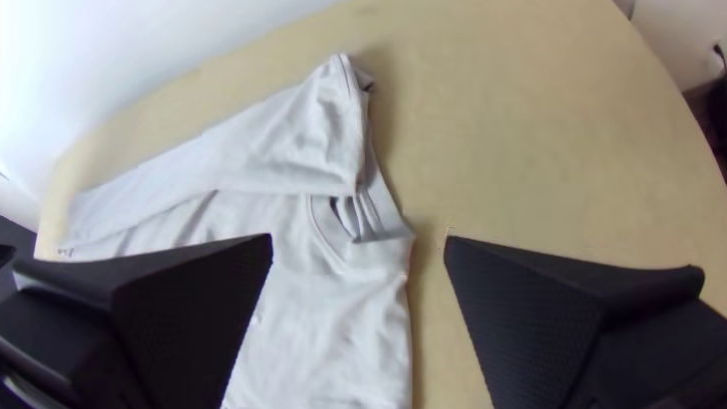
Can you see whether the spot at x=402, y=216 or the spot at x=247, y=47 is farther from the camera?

spot at x=247, y=47

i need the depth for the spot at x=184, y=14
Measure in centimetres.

42.0

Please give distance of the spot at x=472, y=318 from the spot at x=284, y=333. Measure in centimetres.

23.1

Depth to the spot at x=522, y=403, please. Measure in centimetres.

6.9

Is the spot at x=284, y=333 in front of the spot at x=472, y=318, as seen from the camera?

No

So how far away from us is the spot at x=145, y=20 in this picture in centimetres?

40.8

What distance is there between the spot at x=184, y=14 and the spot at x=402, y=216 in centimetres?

45.4

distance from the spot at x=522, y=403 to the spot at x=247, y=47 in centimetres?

53.1

